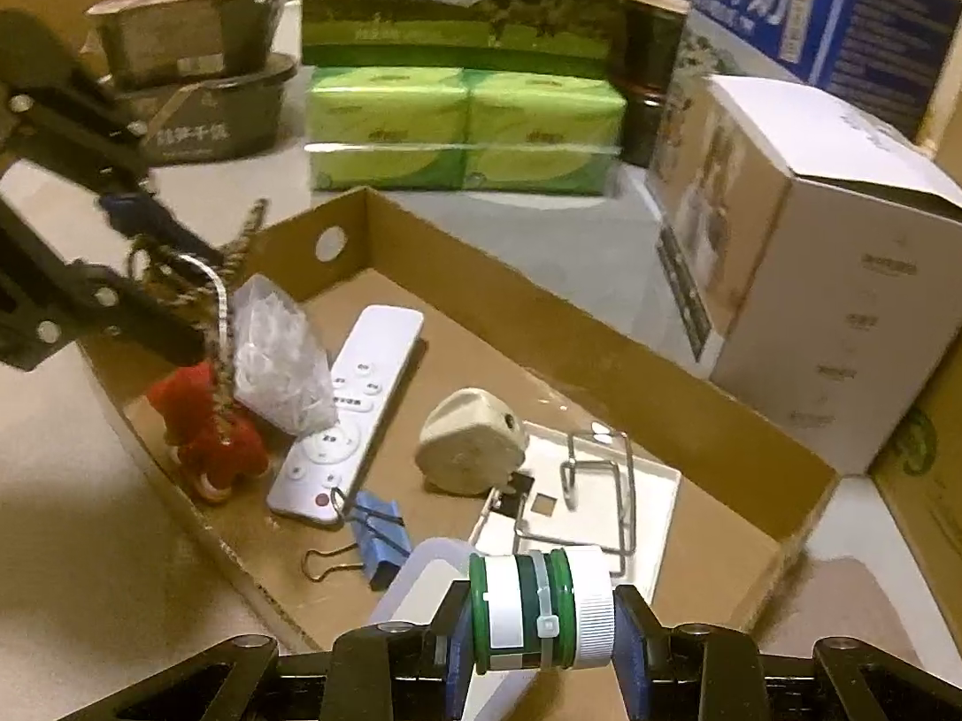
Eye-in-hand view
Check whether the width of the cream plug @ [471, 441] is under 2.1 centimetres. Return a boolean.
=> false
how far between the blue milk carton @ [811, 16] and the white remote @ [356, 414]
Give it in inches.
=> 13.7 inches
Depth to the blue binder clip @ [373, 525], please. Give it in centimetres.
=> 28.8 centimetres
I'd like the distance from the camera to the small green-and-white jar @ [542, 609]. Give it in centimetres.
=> 12.9 centimetres
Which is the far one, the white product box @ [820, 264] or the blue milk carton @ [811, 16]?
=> the blue milk carton
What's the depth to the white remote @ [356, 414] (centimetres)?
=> 32.8 centimetres
